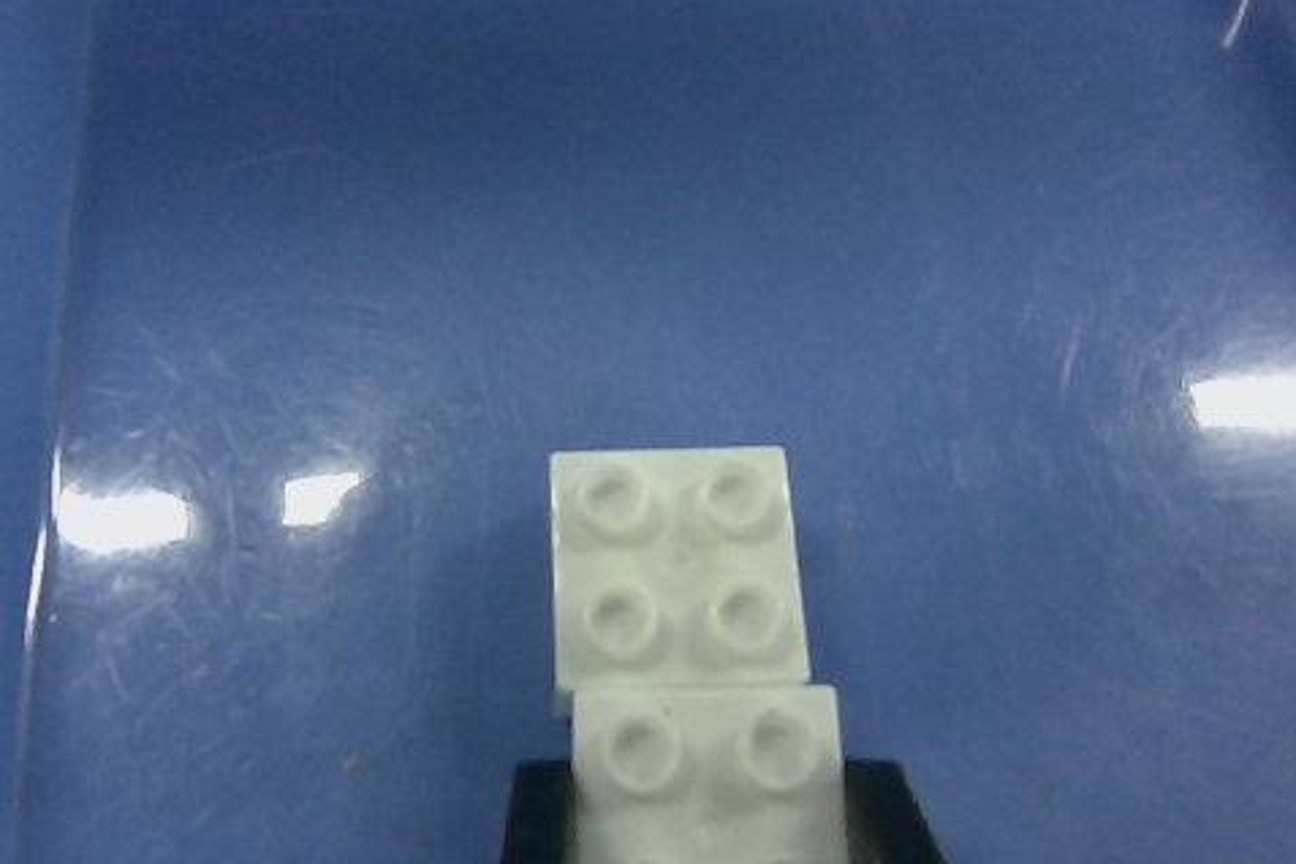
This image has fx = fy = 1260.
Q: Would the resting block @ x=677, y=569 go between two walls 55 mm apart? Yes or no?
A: yes
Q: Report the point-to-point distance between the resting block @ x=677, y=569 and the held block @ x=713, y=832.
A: About 33 mm, straight-line.
